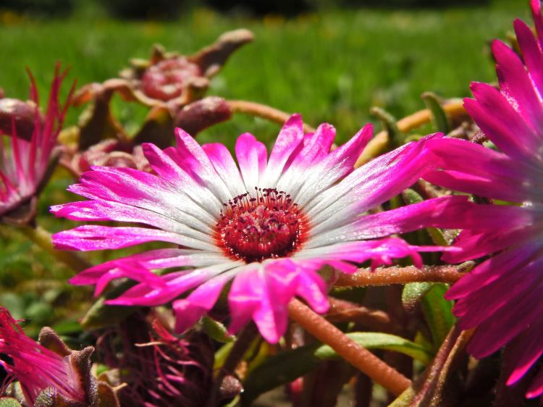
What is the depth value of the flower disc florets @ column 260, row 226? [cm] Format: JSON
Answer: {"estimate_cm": 11.6}
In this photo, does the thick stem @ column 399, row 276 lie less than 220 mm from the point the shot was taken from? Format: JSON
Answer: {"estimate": true}
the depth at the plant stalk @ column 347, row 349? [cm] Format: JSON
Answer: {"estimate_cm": 11.7}
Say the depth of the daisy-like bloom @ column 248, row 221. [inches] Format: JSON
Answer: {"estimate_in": 4.6}
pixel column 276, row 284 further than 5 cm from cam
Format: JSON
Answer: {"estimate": true}
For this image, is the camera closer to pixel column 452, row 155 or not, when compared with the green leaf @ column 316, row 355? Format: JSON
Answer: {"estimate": true}
